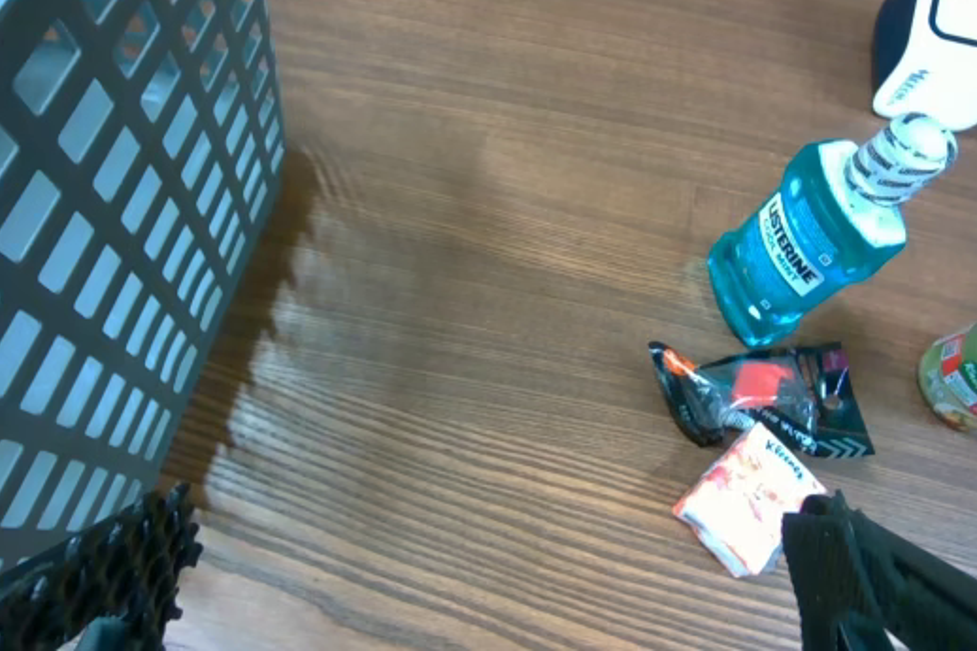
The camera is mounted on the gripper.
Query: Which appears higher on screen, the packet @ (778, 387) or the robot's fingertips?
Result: the packet @ (778, 387)
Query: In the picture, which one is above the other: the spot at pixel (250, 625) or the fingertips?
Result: the fingertips
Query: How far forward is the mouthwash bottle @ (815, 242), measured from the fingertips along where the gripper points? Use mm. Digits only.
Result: 234
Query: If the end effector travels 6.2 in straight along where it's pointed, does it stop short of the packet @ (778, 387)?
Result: yep
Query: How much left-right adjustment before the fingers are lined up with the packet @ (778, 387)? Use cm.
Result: right by 17.9
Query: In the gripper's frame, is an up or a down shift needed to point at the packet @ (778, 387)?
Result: down
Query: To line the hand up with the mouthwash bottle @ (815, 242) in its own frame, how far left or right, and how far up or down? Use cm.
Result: right by 17.3, then down by 3.5
